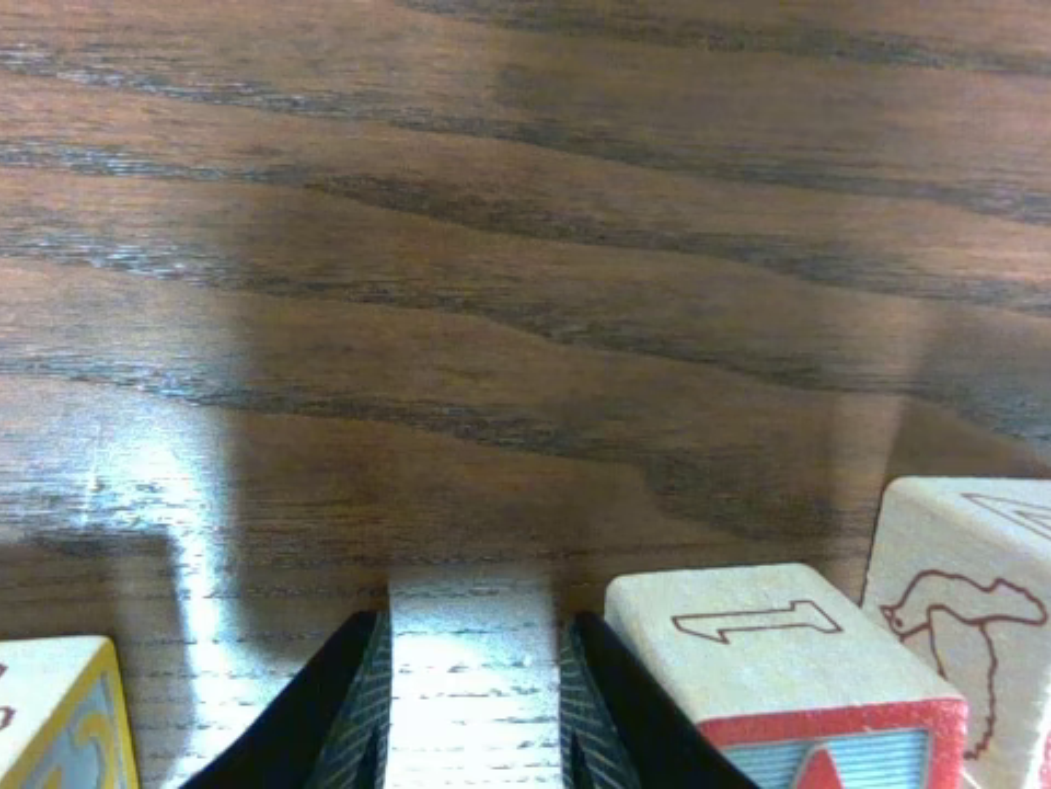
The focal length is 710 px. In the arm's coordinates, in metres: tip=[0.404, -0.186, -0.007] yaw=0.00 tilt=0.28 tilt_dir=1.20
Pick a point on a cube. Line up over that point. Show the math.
Cube: at (1017, 568)
Going straight down, the gripper lands at: (460, 638)
Offset right in the image ≈ 0.058 m
Offset up in the image ≈ 0.020 m
Image right, in the arm's axes = (cos(yaw), sin(yaw)) = (cos(0.00), sin(0.00)) = (1.000, 0.000)
Image up, in the arm's axes = (-sin(yaw), cos(yaw)) = (0.000, 1.000)
Move = offset right × image right + offset up × image up = 0.058 × (1.000, 0.000) + 0.020 × (0.000, 1.000) = (0.058, 0.020) m
Goal = tip + move = (0.404, -0.186) + (0.058, 0.020) = (0.462, -0.166) m
Length of the move = √(0.058² + 0.020²) = 0.061 m
Lined up already (within 0.02 m)? 0.061 ≥ 0.02, so no
